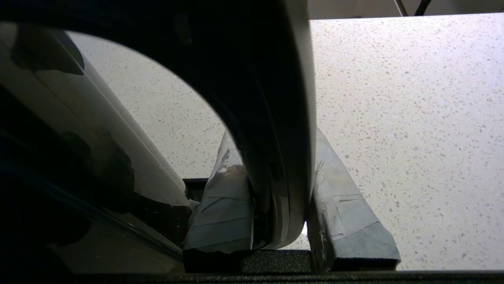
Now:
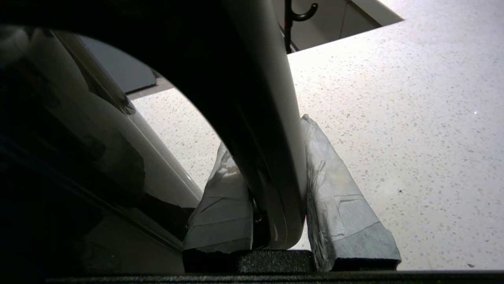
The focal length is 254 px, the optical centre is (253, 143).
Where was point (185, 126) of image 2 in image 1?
[318, 57]
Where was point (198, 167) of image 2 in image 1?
[328, 98]
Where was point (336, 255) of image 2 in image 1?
on the gripper
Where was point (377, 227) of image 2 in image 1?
on the gripper
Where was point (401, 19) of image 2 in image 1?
out of view
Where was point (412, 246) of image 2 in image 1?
out of view
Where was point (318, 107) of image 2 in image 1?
[482, 76]
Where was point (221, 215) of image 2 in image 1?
on the gripper
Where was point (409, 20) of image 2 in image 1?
out of view
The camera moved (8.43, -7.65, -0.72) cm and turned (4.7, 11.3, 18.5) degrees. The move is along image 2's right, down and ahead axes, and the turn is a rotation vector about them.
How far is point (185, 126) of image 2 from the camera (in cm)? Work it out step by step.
Same point in image 1: (318, 57)
Lens distortion: small
Without the rotation = (318, 57) rotated by (-4.7, -11.3, -18.5) degrees = (241, 73)
Parallax in x = 241 - 185 = 56 px
Pixels from centre = 241 - 253 = -12 px
Depth = (focal length * move right - pixels from centre * move ahead) / parallax = (254 * 8.43 - (-12) * (-0.72)) / 56 = (2141.22 - 8.64) / 56 = 2132.58 / 56 = 38.1 cm
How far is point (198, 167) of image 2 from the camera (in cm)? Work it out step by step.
Same point in image 1: (328, 98)
Lens distortion: small
Without the rotation = (328, 98) rotated by (-4.7, -11.3, -18.5) degrees = (262, 107)
Parallax in x = 262 - 198 = 64 px
Pixels from centre = 262 - 253 = 9 px
Depth = (focal length * move right - pixels from centre * move ahead) / parallax = (254 * 8.43 - 9 * (-0.72)) / 64 = (2141.22 - (-6.48)) / 64 = 2147.7 / 64 = 33.6 cm
